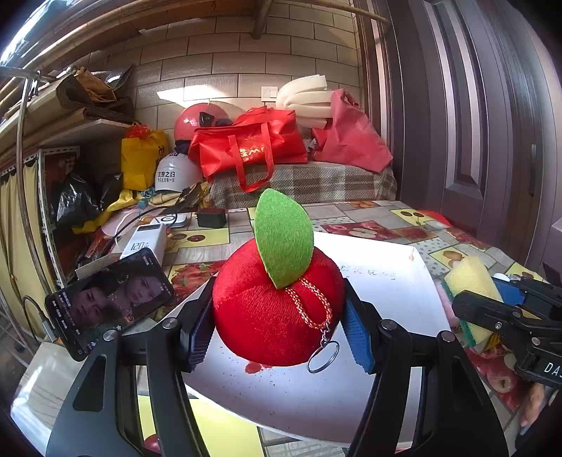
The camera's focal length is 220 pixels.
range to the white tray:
132 millimeters
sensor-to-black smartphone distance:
191 millimeters
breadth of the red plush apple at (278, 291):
56 millimeters
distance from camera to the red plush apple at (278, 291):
84 millimeters
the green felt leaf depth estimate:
90 millimeters
